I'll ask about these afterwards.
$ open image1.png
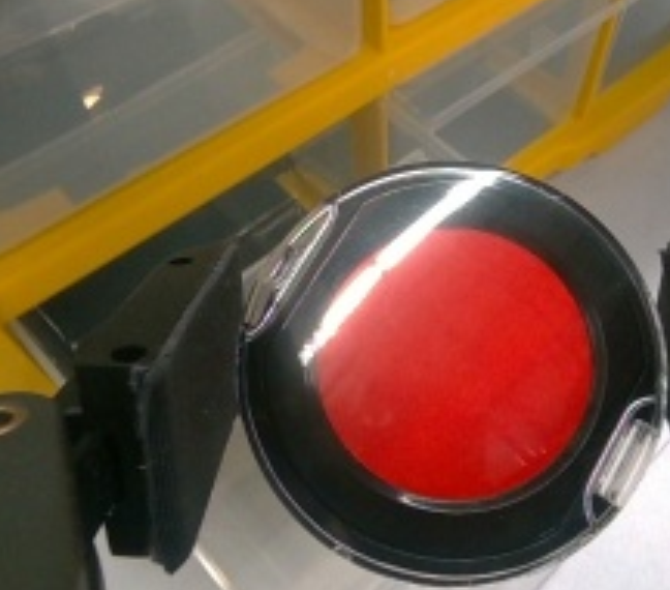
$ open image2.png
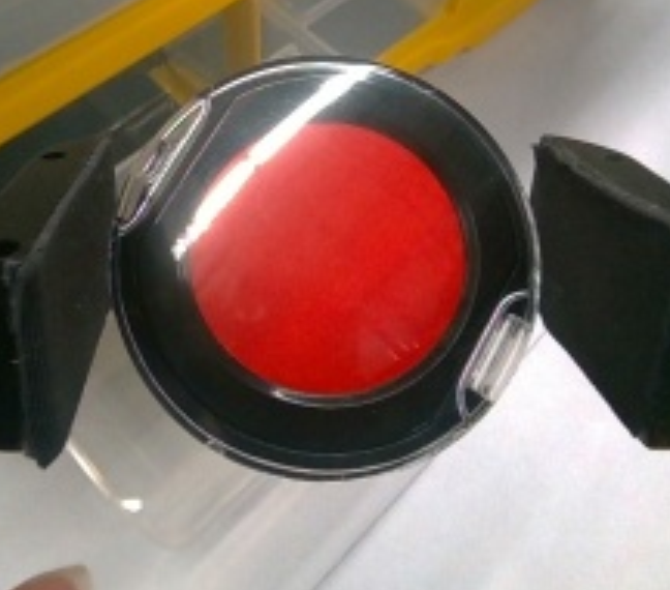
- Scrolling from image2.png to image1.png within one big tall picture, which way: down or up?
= up
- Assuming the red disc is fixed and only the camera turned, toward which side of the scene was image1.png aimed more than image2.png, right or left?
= left
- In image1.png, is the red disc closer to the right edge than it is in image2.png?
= yes
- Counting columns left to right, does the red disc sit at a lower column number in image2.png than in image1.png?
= yes
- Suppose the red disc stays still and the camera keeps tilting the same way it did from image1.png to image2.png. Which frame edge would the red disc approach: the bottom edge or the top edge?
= the top edge
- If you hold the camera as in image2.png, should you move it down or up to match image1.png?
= up
